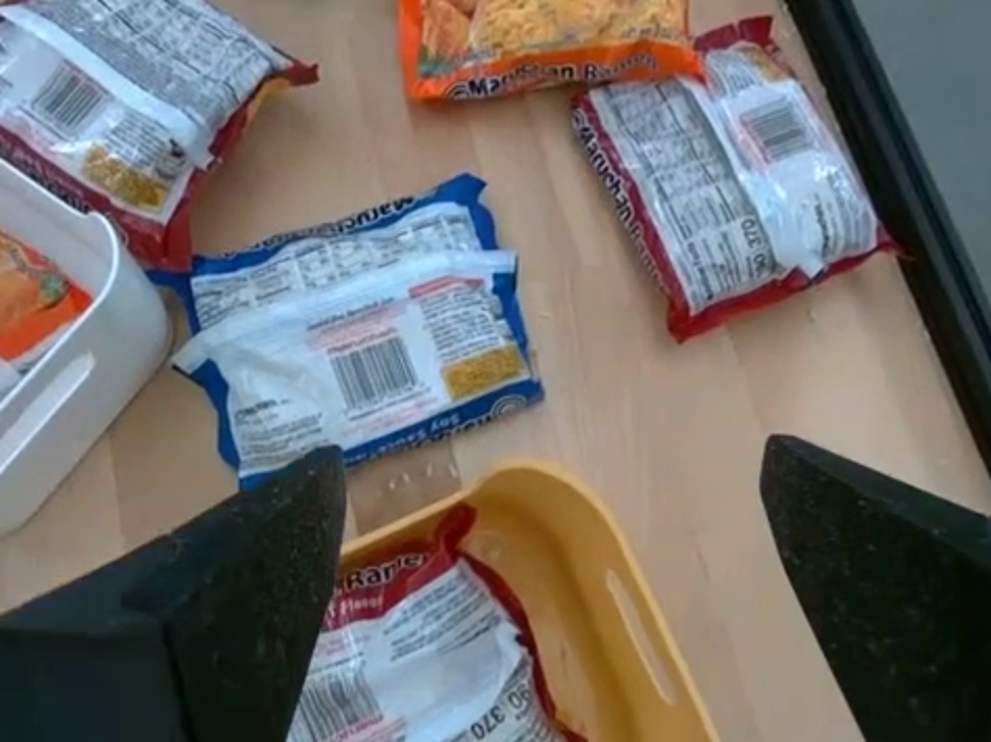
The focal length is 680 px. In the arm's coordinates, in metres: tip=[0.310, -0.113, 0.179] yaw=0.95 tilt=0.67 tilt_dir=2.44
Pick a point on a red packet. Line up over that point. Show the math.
Red packet: at (405, 659)
Spot straight below the gripper: (483, 541)
Error right in the image: about -0.029 m
Error up in the image: about -0.043 m
Image right, in the arm's axes = (cos(yaw), sin(yaw)) = (cos(0.95), sin(0.95)) = (0.582, 0.813)
Image up, in the arm's axes = (-sin(yaw), cos(yaw)) = (-0.813, 0.582)
Move = error right * image right + error up * image up = -0.029 * (0.582, 0.813) + (-0.043) * (-0.813, 0.582) = (0.018, -0.049) m
New position = tip + move = (0.310, -0.113) + (0.018, -0.049) = (0.328, -0.162) m
Distance to move = sqrt(0.018^2 + (-0.049)^2) = 0.052 m
Lined up before the move (within 0.02 m)? 0.052 >= 0.02, so no
